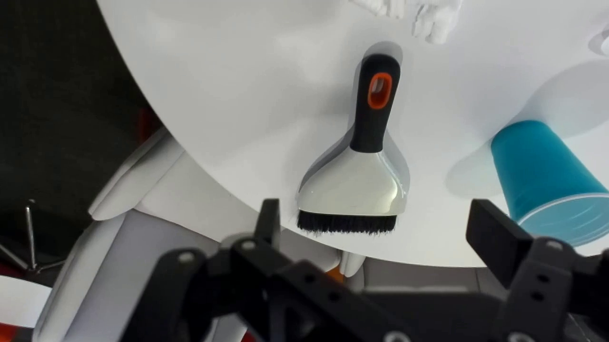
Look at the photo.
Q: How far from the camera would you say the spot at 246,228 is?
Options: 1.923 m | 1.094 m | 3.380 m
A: 1.094 m
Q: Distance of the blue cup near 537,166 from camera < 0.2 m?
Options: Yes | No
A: No
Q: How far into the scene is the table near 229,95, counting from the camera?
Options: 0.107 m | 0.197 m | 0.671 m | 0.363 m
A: 0.363 m
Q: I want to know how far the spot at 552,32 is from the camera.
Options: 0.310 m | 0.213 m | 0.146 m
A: 0.310 m
